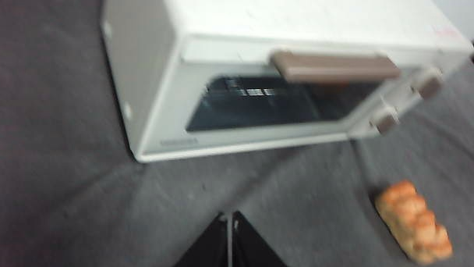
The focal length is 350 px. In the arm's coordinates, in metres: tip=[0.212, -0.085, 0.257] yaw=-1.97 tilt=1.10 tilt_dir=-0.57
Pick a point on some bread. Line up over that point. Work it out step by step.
Bread: pixel (401, 208)
Spot straight below the gripper: below the image
Error right in the image ≈ 0.298 m
Error up in the image ≈ 0.171 m
Image right, in the arm's axes = (cos(yaw), sin(yaw)) = (cos(-1.97), sin(-1.97)) = (-0.389, -0.921)
Image up, in the arm's axes = (-sin(yaw), cos(yaw)) = (0.921, -0.389)
Move = error right × image right + error up × image up = 0.298 × (-0.389, -0.921) + 0.171 × (0.921, -0.389) = (0.042, -0.341) m
Goal = tip + move = (0.212, -0.085) + (0.042, -0.341) = (0.254, -0.426) m
Length of the move = √(0.042² + (-0.341)²) = 0.344 m
Lined up before the move (within 0.02 m)? 0.344 ≥ 0.02, so no
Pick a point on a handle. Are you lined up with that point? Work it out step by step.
Handle: pixel (296, 67)
Spot straight below the gripper: below the image
Error right in the image ≈ 0.066 m
Error up in the image ≈ 0.161 m
Image right, in the arm's axes = (cos(yaw), sin(yaw)) = (cos(-1.97), sin(-1.97)) = (-0.389, -0.921)
Image up, in the arm's axes = (-sin(yaw), cos(yaw)) = (0.921, -0.389)
Move = error right × image right + error up × image up = 0.066 × (-0.389, -0.921) + 0.161 × (0.921, -0.389) = (0.123, -0.123) m
Goal = tip + move = (0.212, -0.085) + (0.123, -0.123) = (0.335, -0.208) m
Length of the move = √(0.123² + (-0.123)²) = 0.174 m
Lined up (within 0.02 m)? 0.174 ≥ 0.02, so no
